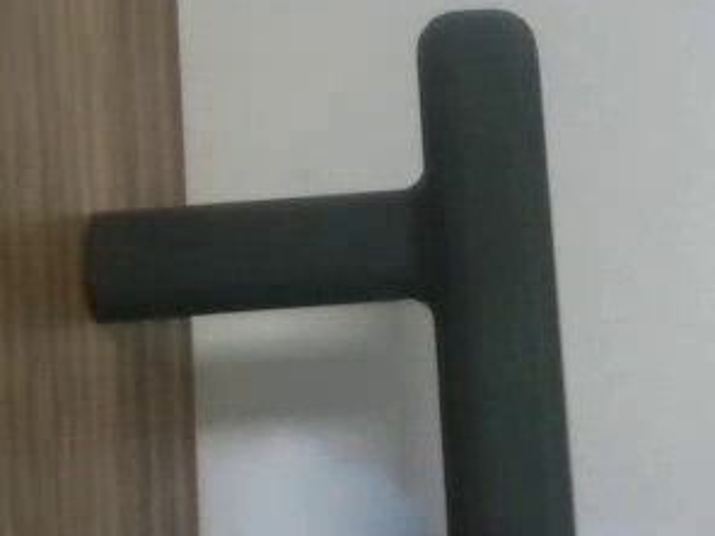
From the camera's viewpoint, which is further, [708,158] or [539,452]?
[708,158]

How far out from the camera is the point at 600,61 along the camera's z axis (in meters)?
0.246

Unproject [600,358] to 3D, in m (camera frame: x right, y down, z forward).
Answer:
(0.039, 0.015, 0.236)

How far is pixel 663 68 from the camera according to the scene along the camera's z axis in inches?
9.62

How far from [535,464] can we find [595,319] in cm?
9.8

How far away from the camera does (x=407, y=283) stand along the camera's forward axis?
15.7 cm

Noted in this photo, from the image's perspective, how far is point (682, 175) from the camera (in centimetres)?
24.0

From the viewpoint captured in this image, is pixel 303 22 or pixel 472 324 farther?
pixel 303 22

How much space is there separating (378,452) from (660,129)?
72 mm

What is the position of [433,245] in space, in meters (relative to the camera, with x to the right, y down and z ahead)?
(0.008, -0.002, 0.153)

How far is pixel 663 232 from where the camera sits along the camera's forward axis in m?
0.238

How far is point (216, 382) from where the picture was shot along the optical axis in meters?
0.244

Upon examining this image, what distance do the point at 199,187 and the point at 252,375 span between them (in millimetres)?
34

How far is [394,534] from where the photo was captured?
23.4 centimetres

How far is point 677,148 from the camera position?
0.241 meters

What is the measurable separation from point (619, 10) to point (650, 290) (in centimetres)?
4.9

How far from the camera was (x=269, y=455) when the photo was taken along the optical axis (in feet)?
0.787

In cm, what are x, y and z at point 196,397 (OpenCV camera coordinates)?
(-2.6, 2.1, 24.3)

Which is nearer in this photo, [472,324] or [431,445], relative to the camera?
[472,324]

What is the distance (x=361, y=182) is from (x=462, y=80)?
96mm

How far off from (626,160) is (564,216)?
0.014 metres
